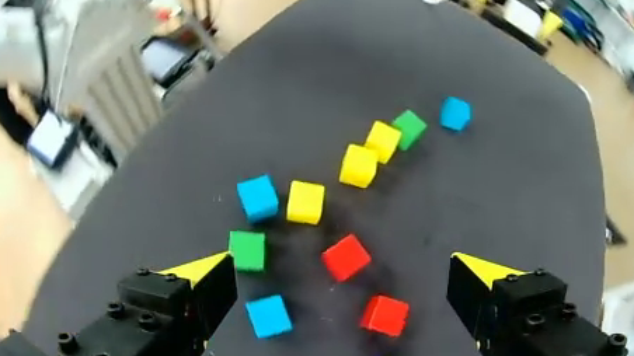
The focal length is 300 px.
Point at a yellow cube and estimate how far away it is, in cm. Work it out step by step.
Position in the image: (307, 195)
Opposite edges: (302, 222), (308, 183)
Size in pixels = sqrt((308 - 302)**2 + (222 - 183)**2) = 39 px
Actual size ~ 3.6 cm
Distance = focal length * actual size / size in pixels = 300 * 3.6 / 39 = 27.7 cm
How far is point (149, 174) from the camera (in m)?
0.26
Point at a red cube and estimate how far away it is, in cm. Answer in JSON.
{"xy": [345, 258], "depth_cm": 24.2}
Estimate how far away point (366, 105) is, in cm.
37.6
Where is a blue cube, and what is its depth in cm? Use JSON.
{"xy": [267, 311], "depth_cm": 20.3}
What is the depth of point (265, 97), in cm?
34.9
